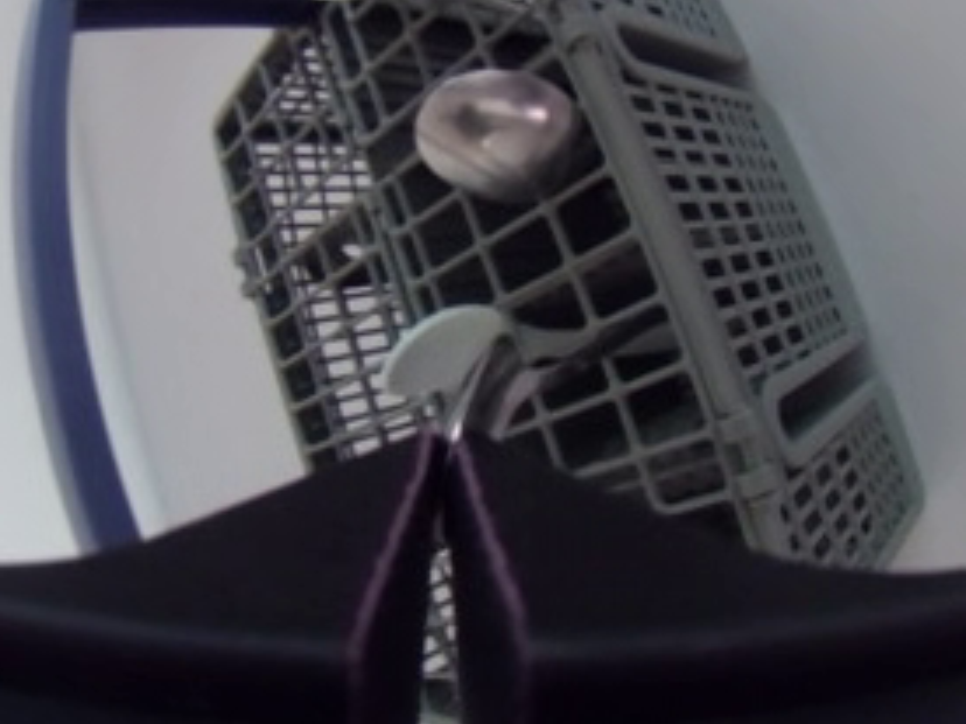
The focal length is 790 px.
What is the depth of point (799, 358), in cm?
18.7
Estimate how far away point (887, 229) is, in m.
0.225
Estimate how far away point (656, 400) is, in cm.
16.8
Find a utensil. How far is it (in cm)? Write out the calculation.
Pixel: (498, 117)
Edge pixels: (425, 95), (563, 164)
Apparent size = sqrt((563 - 425)^2 + (164 - 95)^2) = 154 px
Physical size ≈ 3.2 cm
Depth = focal length * physical size / apparent size = 790 * 3.2 / 154 = 16.4 cm
